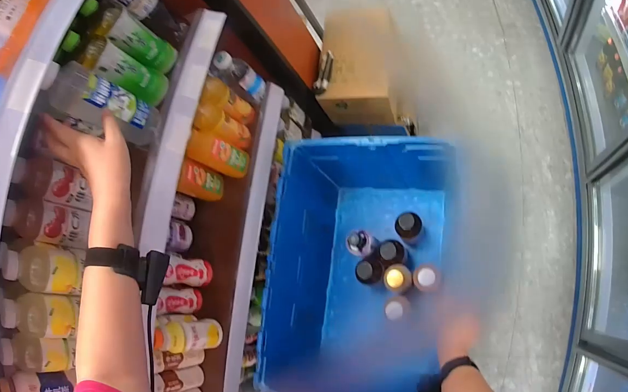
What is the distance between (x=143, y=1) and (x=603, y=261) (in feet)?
5.01

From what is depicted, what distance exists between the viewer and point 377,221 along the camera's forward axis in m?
0.95

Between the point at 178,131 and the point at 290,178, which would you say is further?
the point at 290,178

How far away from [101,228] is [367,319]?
2.595 feet

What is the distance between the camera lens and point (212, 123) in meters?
0.69

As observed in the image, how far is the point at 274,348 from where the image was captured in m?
0.73

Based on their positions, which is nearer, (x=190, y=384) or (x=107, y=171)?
(x=107, y=171)

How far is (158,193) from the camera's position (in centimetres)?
49.2

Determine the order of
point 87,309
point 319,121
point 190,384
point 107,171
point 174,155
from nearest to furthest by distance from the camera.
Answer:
point 87,309, point 107,171, point 174,155, point 190,384, point 319,121

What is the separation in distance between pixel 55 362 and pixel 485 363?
140.3 cm

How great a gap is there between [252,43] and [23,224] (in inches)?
23.50

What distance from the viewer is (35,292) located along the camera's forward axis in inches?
12.92

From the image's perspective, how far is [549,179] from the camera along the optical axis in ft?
4.00

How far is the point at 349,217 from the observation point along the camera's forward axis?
100.8 centimetres

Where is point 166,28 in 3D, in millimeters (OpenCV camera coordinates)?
(-265, -311, 515)

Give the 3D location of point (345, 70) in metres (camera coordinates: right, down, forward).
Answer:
(0.097, -0.381, 0.962)

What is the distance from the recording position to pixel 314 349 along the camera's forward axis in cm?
90.3

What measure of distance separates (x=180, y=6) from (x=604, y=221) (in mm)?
1480

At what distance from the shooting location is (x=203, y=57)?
1.762 feet

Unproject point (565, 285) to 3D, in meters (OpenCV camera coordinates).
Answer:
(1.057, 0.350, 1.075)

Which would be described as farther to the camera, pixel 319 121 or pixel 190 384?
pixel 319 121

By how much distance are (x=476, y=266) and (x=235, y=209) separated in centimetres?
96.5

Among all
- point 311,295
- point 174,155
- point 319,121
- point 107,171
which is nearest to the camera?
point 107,171
